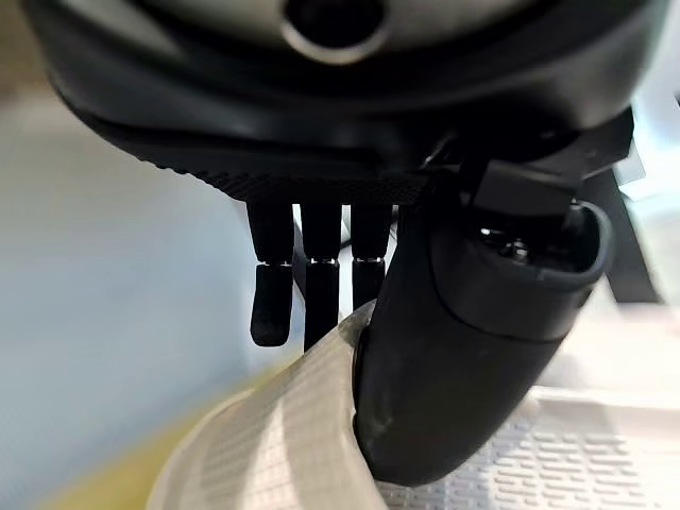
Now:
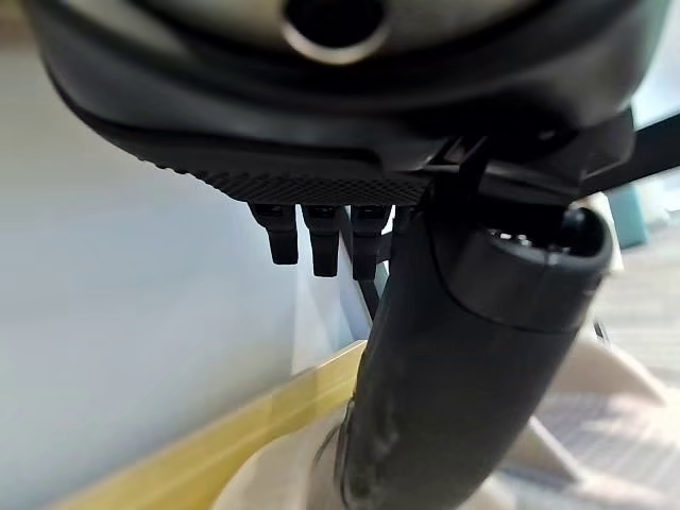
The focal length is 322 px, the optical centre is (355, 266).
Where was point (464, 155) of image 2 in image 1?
on the gripper
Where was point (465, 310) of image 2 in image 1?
on the gripper
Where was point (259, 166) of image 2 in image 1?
on the gripper
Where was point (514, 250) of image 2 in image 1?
on the gripper
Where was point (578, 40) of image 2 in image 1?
on the gripper
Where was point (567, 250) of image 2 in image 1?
on the gripper
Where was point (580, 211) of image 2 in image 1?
on the gripper
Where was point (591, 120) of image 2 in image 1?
on the gripper
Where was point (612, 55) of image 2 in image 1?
on the gripper
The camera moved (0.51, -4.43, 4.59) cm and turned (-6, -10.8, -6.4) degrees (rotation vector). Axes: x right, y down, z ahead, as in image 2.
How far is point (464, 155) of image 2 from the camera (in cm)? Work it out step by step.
Match in image 1: it moves with the camera, so can't triangulate
Estimated depth ~ 6.0 cm
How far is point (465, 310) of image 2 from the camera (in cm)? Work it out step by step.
Match in image 1: it moves with the camera, so can't triangulate
Estimated depth ~ 6.8 cm
